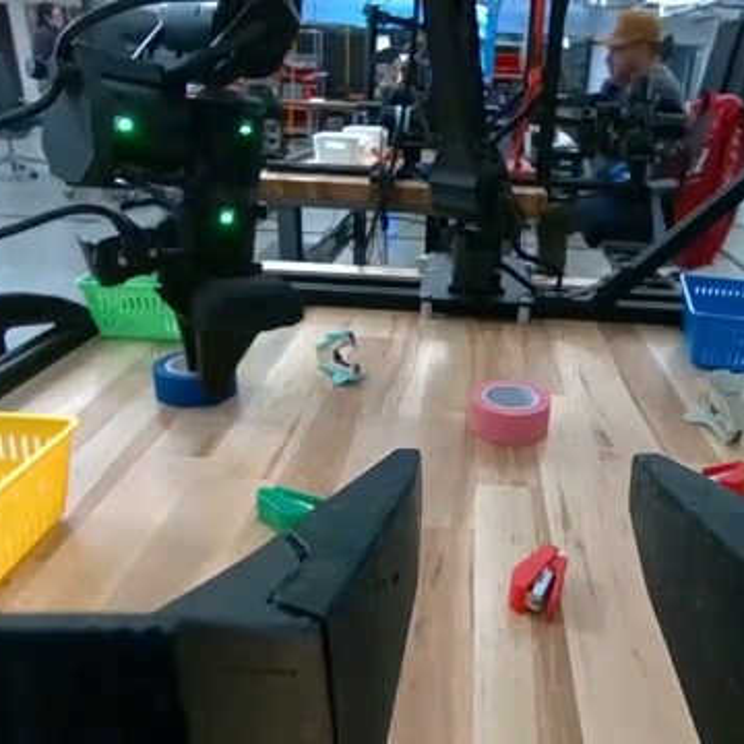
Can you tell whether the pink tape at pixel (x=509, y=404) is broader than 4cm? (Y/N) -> Y
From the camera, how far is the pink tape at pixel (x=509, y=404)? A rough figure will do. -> 51cm
